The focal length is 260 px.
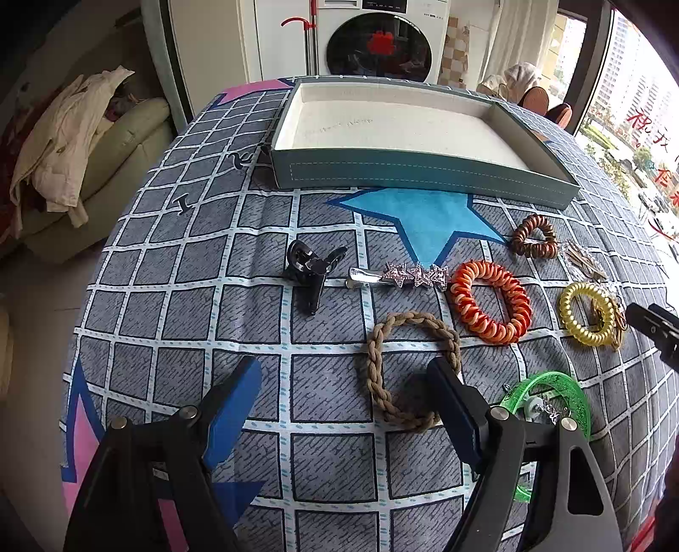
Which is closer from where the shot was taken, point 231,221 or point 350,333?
point 350,333

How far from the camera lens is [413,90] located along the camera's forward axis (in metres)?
0.270

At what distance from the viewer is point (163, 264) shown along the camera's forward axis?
0.157 m

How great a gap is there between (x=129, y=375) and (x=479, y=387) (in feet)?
0.671

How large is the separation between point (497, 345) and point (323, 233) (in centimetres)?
12.6

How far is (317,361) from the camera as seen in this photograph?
12.4 cm

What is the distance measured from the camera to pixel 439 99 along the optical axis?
0.277 m

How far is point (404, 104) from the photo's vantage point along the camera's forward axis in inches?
11.25

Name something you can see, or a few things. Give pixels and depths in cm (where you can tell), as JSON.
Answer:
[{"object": "star hair clip", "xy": [399, 275], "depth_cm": 14.1}, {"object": "braided tan band", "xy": [410, 365]}, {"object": "orange coil band", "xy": [490, 302]}, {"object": "empty teal tray", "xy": [425, 172], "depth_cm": 17.1}, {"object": "washing machine", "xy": [378, 43]}, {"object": "brown coil band", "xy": [534, 237]}]

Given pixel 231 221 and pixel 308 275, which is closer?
pixel 308 275

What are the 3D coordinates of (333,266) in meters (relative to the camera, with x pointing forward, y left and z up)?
(0.144, 0.005, 0.013)

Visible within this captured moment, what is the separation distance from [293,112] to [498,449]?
1.025ft

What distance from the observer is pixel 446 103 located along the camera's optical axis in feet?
0.923

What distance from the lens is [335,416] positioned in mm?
110

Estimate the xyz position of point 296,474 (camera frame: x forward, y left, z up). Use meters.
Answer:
(0.095, 0.021, -0.082)

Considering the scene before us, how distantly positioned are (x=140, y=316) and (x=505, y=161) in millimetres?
366

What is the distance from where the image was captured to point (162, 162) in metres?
0.227

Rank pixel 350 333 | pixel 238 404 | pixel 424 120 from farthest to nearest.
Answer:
pixel 424 120 → pixel 350 333 → pixel 238 404
